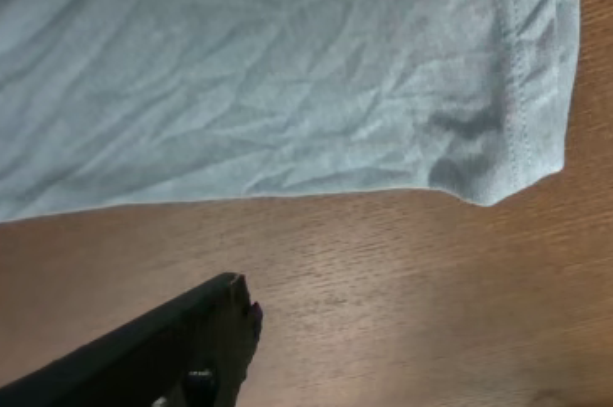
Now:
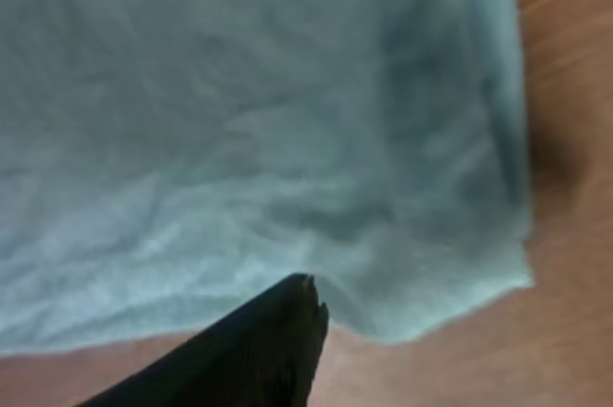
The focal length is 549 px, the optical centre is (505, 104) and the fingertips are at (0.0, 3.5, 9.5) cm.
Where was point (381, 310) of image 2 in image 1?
[480, 183]
